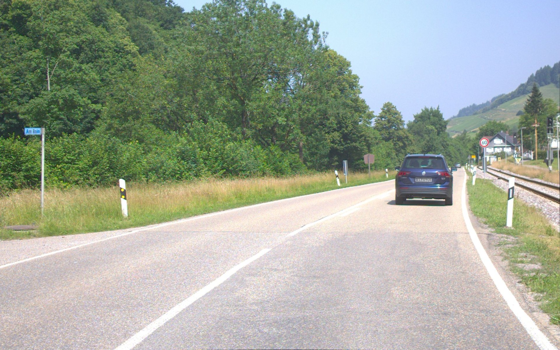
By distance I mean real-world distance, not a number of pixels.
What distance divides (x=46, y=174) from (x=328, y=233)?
36.6m

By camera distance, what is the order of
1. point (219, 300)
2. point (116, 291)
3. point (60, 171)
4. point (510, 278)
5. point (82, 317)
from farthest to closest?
1. point (60, 171)
2. point (510, 278)
3. point (116, 291)
4. point (219, 300)
5. point (82, 317)

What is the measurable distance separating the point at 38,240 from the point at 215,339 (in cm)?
1302

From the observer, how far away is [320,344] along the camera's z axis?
857 centimetres

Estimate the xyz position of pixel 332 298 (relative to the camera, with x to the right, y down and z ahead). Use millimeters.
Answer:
(618, 1444, 11435)

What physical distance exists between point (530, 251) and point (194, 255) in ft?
17.9

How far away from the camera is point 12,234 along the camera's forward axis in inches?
829

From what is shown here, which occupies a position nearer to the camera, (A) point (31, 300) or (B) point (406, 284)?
(A) point (31, 300)

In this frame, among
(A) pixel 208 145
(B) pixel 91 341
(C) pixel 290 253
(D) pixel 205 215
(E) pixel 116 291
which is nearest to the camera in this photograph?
(B) pixel 91 341

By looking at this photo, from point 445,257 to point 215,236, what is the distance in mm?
6035

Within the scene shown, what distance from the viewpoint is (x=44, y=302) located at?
11.0m

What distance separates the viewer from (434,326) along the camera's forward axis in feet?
30.9

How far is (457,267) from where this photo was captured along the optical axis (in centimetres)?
1440

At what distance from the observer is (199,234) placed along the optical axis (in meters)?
20.6

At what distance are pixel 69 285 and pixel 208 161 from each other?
192ft

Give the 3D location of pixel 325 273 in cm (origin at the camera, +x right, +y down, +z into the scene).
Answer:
(65, 142, 1394)

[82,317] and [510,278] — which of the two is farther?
[510,278]

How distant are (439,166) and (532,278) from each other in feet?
58.5

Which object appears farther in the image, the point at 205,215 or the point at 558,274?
the point at 205,215

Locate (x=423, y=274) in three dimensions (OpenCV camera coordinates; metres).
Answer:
(1.99, 1.39, 13.65)

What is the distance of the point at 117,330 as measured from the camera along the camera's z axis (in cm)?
923

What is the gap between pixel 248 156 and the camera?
245 feet

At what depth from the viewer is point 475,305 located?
430 inches
